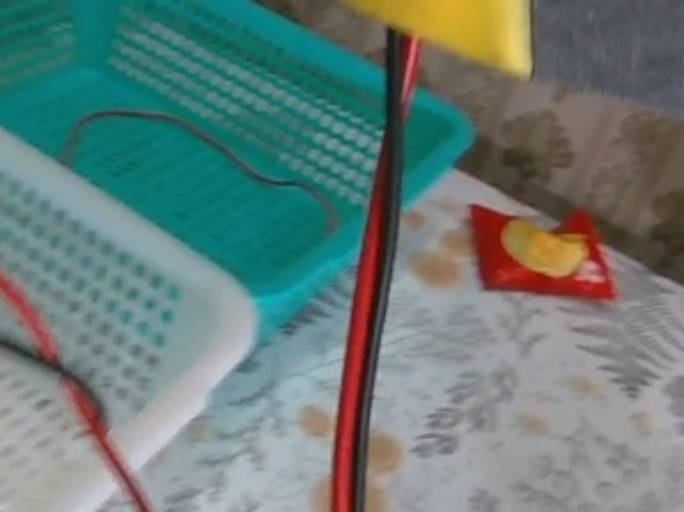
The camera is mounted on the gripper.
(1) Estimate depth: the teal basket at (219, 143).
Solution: 68.0 cm
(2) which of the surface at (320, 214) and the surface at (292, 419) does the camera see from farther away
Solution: The surface at (320, 214)
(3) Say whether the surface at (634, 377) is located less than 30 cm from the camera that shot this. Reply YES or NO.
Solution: NO
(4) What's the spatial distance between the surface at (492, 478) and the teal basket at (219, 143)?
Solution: 32.8 cm
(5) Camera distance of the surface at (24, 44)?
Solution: 66.6 cm
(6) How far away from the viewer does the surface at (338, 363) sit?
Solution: 54.5 cm
